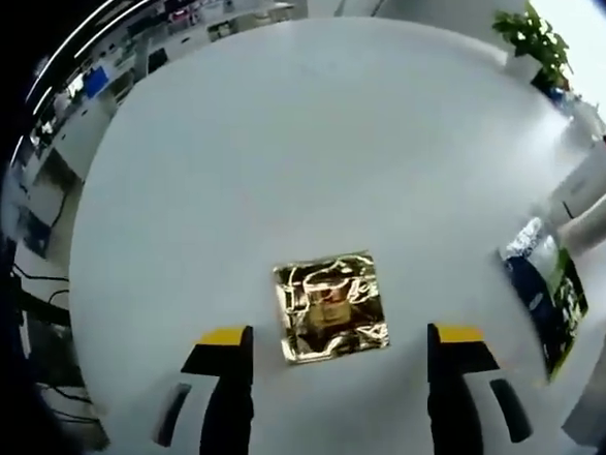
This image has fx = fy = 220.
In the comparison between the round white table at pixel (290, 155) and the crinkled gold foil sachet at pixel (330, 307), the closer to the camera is the crinkled gold foil sachet.
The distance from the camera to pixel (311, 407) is 0.100 m.
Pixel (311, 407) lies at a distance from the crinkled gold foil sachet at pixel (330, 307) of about 0.068 m.
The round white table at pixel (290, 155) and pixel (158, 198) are 0.141 m apart.
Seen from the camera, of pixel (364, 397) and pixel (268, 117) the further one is pixel (268, 117).
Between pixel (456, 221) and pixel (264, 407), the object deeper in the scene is pixel (456, 221).
